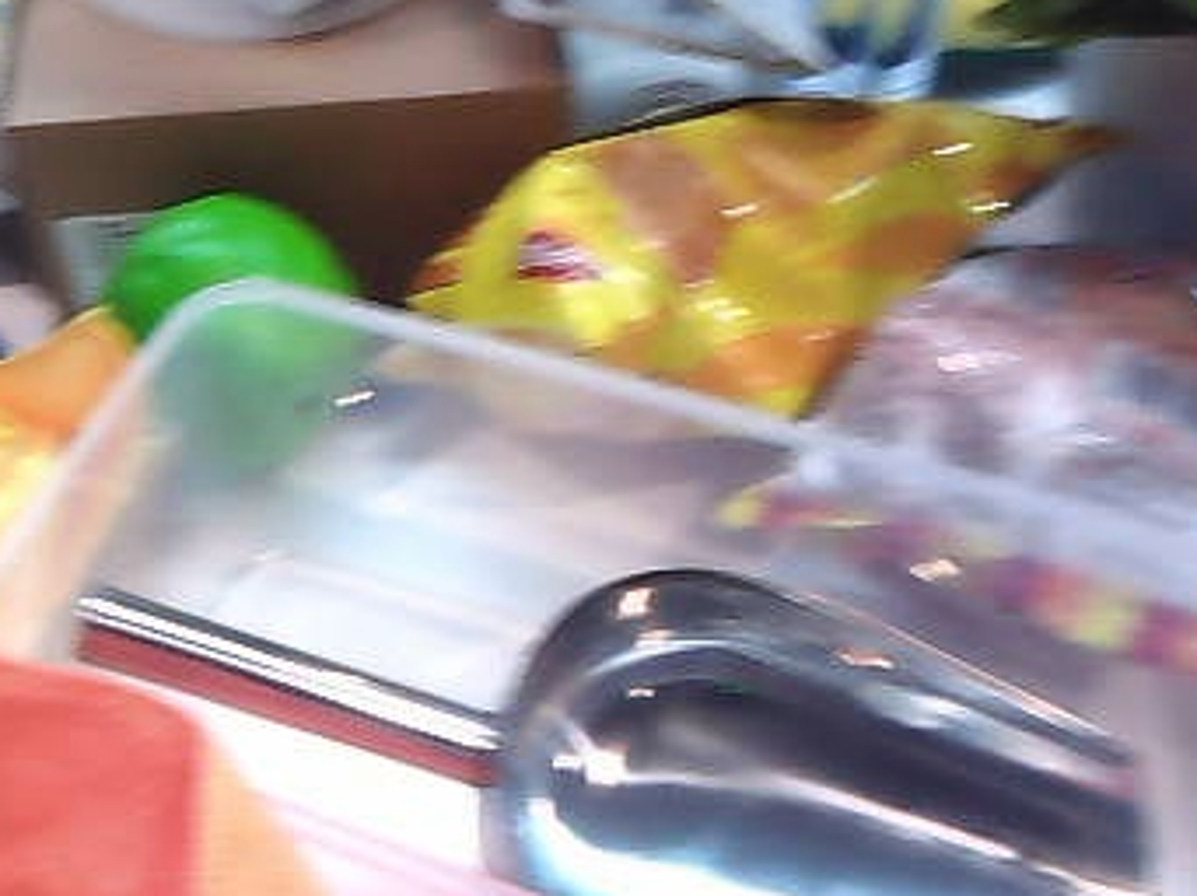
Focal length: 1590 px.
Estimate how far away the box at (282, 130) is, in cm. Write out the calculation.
Actual size ~ 17.1 cm
Edge pixels: (5, 129), (568, 133)
Apparent size = sqrt((568 - 5)**2 + (133 - 129)**2) = 563 px
Distance = focal length * actual size / apparent size = 1590 * 17.1 / 563 = 48.3 cm
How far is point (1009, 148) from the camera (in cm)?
44.4
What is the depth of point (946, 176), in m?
0.446
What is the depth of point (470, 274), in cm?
45.6
